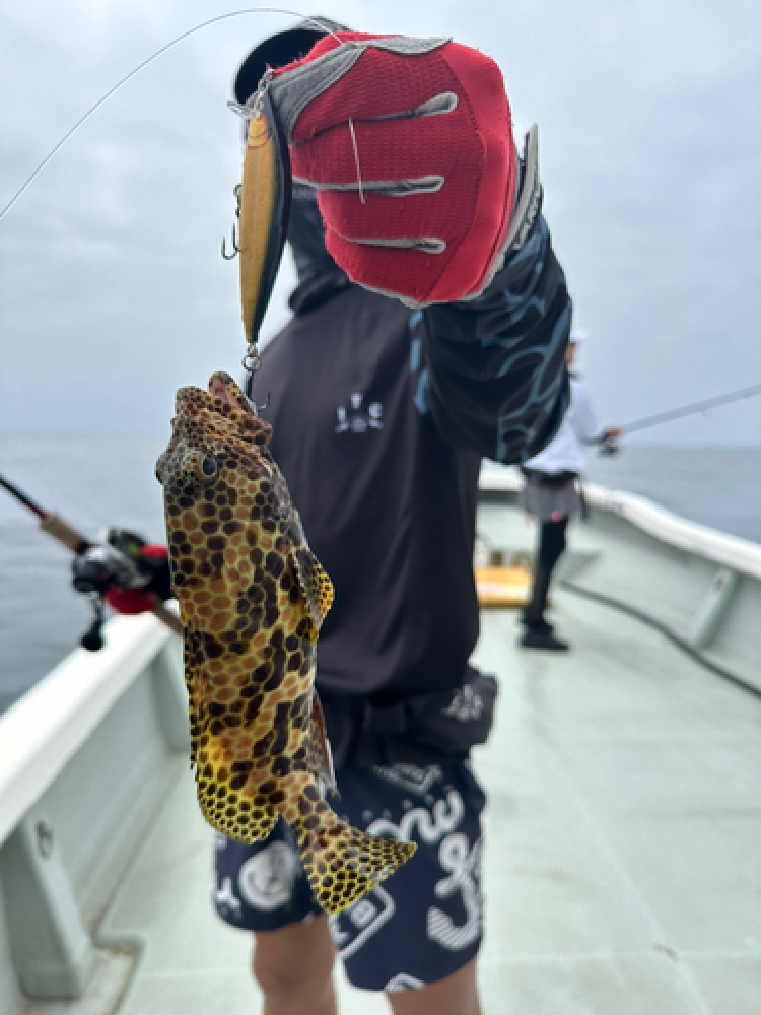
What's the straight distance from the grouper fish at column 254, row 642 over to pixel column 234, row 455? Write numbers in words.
eight centimetres
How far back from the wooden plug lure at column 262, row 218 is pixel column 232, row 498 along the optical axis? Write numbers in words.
six centimetres
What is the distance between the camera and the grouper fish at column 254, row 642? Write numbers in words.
thirty-two centimetres
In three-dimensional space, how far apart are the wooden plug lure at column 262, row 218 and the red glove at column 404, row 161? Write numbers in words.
nine centimetres
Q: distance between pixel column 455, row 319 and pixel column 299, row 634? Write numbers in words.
nineteen centimetres
